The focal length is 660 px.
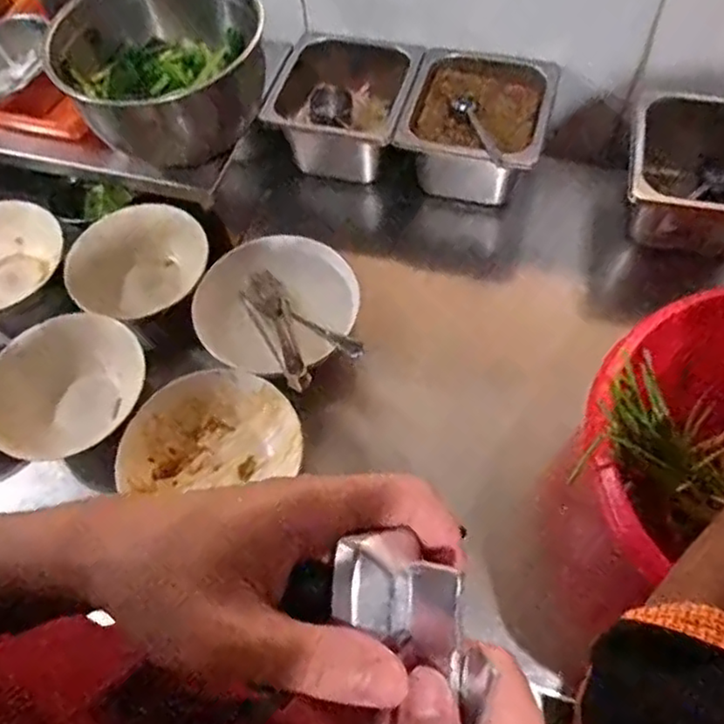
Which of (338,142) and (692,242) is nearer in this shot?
(692,242)

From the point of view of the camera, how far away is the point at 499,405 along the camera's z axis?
666 millimetres

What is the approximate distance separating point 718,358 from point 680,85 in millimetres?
361

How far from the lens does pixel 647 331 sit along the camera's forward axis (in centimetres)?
55.1

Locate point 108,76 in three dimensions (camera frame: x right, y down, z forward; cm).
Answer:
(-28.0, -31.6, 72.8)

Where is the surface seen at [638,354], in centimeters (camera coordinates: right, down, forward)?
(23.2, -0.6, 55.3)

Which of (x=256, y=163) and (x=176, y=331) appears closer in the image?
(x=176, y=331)

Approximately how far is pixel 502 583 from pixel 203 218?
0.52 metres

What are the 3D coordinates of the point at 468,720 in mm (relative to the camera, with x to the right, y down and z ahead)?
(35, 117, 216)

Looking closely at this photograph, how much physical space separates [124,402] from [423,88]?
49.5 centimetres

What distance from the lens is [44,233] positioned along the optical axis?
823 mm

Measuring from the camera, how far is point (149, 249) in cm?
76.2

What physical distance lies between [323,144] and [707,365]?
1.699 feet

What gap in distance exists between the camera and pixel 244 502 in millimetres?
239

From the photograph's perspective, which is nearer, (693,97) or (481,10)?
(693,97)

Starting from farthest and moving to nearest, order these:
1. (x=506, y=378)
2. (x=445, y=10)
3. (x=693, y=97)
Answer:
(x=445, y=10) > (x=693, y=97) > (x=506, y=378)

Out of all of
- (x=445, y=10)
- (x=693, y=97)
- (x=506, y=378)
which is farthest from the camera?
(x=445, y=10)

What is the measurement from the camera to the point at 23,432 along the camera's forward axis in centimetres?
67.2

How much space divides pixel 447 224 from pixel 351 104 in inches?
7.65

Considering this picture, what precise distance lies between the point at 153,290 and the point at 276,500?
585mm

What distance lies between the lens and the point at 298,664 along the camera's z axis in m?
0.21

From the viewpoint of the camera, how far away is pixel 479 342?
0.71 metres

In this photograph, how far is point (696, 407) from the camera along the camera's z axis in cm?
57.9
